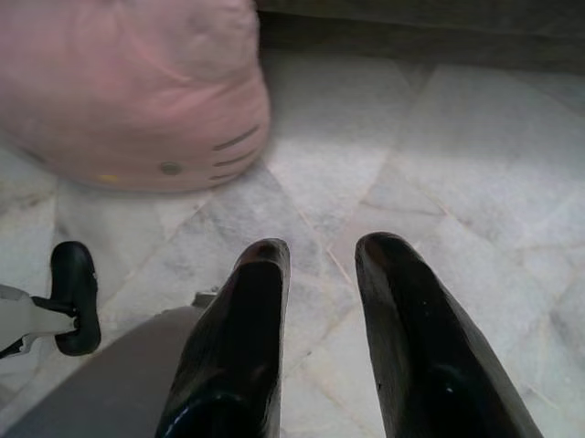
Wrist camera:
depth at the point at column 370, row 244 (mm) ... 93
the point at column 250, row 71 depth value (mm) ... 443
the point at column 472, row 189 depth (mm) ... 646
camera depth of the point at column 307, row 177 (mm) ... 645
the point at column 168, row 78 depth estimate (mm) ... 392
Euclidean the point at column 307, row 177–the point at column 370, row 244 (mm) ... 557
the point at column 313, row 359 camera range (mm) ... 632
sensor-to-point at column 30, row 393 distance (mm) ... 631
